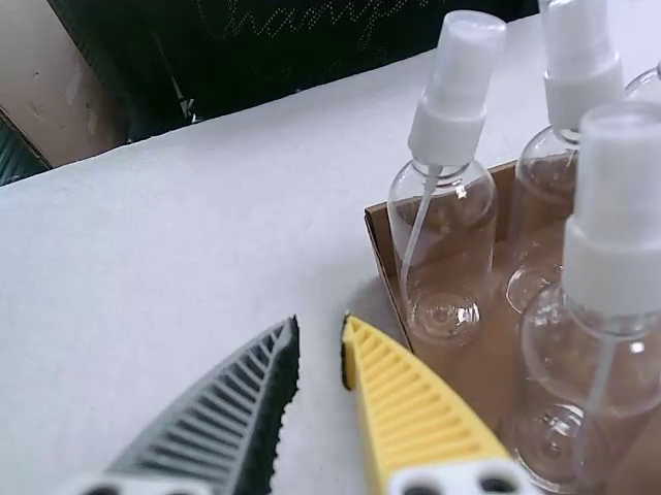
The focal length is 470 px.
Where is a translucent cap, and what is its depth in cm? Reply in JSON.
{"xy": [448, 121], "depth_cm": 14.0}
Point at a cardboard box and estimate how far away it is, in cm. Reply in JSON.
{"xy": [480, 370], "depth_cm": 21.7}
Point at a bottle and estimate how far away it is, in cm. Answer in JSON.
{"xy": [441, 200], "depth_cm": 15.8}
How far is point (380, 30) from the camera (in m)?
0.483
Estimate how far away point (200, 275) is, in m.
0.292
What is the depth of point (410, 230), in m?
0.169
